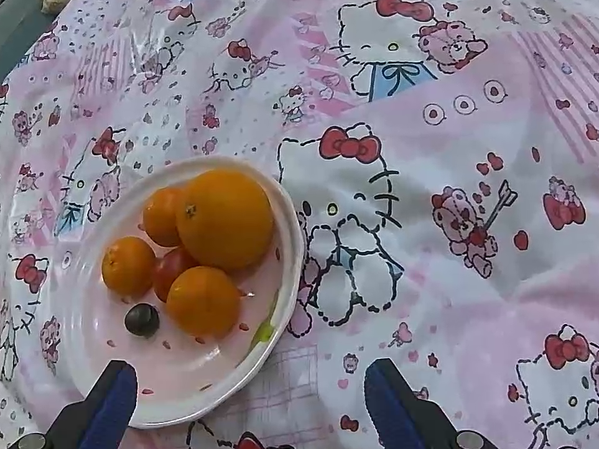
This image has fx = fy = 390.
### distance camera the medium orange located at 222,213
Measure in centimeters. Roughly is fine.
The range from the camera to the medium orange located at 222,213 is 22 centimeters.

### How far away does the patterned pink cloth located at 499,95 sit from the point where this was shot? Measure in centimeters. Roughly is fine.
The distance from the camera to the patterned pink cloth located at 499,95 is 18 centimeters.

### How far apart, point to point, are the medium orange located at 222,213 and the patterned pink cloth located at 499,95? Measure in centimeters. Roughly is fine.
The patterned pink cloth located at 499,95 lies at a distance from the medium orange located at 222,213 of about 19 centimeters.

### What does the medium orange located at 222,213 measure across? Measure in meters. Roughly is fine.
The medium orange located at 222,213 has a width of 0.06 meters.

